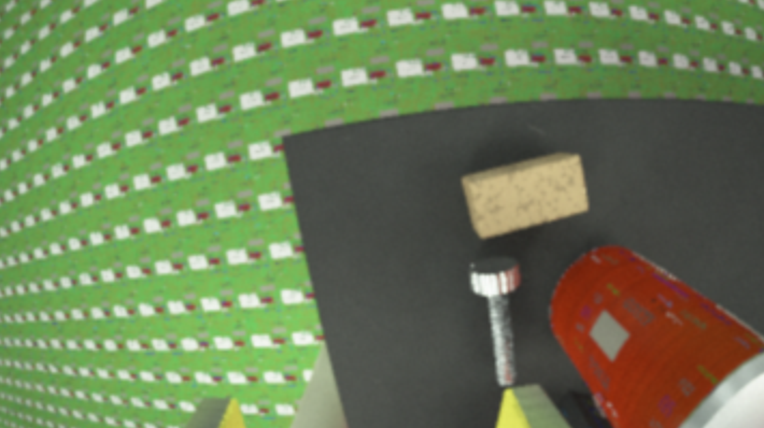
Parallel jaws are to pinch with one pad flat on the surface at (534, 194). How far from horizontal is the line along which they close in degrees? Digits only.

90

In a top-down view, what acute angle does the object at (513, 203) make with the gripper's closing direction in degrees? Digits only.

15

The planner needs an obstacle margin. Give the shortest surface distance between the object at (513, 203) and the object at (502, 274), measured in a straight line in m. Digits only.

0.02

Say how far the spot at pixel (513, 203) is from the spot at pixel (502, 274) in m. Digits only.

0.03

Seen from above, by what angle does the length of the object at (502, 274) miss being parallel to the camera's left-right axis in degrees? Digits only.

76

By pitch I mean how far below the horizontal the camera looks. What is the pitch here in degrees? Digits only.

78

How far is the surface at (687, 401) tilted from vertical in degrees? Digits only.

1

